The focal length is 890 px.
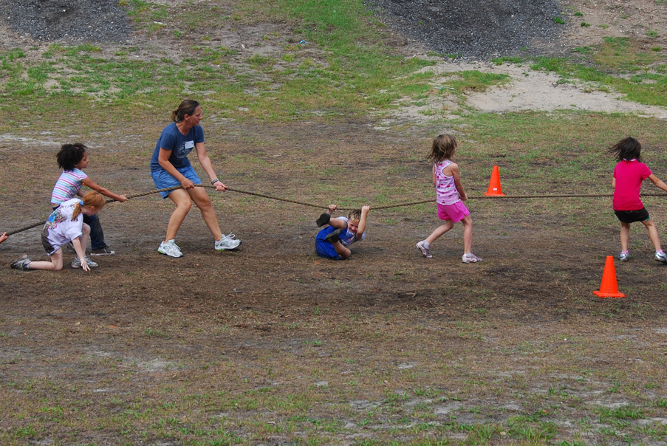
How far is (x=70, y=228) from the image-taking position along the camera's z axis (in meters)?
8.21

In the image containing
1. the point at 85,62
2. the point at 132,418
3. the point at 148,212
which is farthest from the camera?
the point at 85,62

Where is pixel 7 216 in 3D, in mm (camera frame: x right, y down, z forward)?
(-3783, -74, 10393)

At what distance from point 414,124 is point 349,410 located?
1109 cm

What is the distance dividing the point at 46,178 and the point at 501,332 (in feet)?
25.3

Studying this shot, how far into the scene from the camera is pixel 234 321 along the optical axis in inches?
277

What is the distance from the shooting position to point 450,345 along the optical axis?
6.53m

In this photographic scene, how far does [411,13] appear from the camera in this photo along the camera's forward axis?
21118mm

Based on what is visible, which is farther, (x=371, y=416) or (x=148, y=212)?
(x=148, y=212)

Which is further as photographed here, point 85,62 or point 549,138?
point 85,62

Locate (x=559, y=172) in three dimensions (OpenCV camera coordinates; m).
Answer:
(3.24, -0.73, 12.78)

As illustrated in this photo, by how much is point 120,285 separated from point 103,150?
6.62 meters

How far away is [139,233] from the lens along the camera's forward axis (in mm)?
9936

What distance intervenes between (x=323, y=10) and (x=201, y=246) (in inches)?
508

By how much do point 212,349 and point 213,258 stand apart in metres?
2.68

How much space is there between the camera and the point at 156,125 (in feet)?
51.5

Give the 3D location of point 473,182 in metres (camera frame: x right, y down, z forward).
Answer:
(1.94, -0.57, 12.43)

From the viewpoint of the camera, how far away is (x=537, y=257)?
9168mm

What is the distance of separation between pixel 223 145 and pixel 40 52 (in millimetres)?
6384

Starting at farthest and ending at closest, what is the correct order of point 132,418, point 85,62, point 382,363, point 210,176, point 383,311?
1. point 85,62
2. point 210,176
3. point 383,311
4. point 382,363
5. point 132,418

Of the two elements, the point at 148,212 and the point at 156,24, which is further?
the point at 156,24

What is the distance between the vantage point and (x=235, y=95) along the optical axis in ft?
57.1

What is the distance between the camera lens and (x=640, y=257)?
30.5 ft
